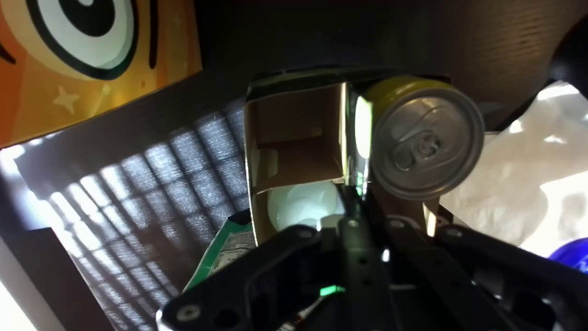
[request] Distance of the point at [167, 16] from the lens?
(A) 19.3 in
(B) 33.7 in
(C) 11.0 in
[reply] (C) 11.0 in
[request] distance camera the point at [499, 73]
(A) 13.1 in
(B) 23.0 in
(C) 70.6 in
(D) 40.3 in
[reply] (A) 13.1 in
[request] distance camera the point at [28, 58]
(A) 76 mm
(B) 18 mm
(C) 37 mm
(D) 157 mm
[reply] (D) 157 mm
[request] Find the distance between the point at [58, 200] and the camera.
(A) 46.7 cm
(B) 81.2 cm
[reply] (A) 46.7 cm
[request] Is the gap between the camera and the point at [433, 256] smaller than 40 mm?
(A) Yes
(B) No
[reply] (B) No
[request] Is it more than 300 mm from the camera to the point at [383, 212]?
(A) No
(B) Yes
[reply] (A) No
